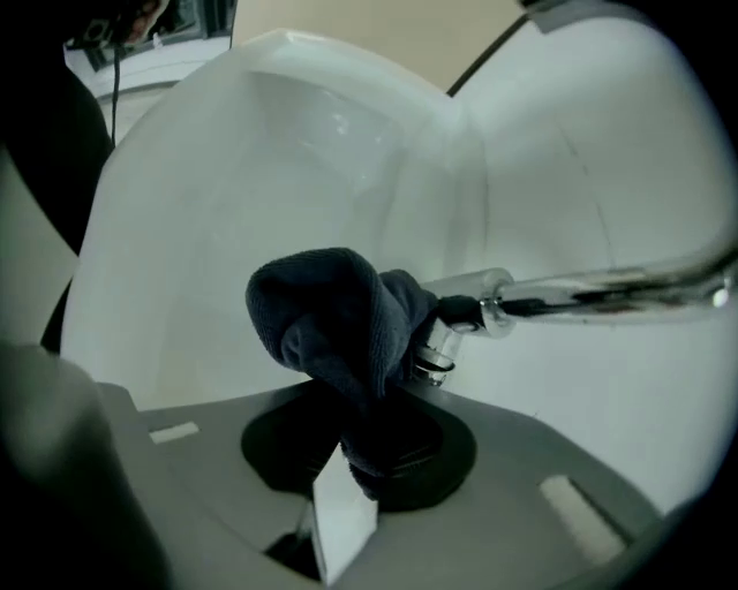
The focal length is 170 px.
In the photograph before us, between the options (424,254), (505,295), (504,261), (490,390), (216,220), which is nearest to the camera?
(505,295)

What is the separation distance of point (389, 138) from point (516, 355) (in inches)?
14.01

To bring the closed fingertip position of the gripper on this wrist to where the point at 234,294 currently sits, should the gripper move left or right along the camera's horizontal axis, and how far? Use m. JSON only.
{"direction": "left", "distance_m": 0.208}

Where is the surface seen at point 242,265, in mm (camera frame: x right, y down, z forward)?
(-204, -44, 258)

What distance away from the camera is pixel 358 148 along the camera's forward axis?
0.910 ft

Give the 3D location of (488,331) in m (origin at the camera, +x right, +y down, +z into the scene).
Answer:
(0.077, 0.025, 0.093)

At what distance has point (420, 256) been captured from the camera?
7.83 inches

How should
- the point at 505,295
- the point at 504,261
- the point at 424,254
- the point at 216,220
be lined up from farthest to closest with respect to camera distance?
the point at 216,220, the point at 424,254, the point at 504,261, the point at 505,295

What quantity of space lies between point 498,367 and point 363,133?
394mm

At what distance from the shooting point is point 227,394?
0.220 metres

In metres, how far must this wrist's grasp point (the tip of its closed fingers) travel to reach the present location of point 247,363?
0.236

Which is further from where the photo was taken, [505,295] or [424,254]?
[424,254]

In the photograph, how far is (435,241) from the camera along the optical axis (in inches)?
8.03

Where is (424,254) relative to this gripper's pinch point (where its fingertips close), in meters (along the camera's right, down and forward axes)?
(0.081, -0.098, 0.094)

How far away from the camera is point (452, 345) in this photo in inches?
4.92

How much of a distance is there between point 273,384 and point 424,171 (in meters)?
0.397

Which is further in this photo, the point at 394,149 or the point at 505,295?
the point at 394,149

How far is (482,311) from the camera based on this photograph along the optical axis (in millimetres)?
93

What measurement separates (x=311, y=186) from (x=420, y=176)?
0.198 meters

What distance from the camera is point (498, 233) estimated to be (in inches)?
6.57

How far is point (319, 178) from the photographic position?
29.4 centimetres

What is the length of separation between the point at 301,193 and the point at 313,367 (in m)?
0.312

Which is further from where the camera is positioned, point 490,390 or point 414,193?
point 414,193

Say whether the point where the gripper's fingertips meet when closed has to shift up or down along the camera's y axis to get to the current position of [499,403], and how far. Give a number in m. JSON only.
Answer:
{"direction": "down", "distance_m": 0.040}

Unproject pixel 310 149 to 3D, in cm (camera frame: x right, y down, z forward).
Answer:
(-10.6, -28.5, 28.2)

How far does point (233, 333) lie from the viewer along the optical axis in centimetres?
24.3

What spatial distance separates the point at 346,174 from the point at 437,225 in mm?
220
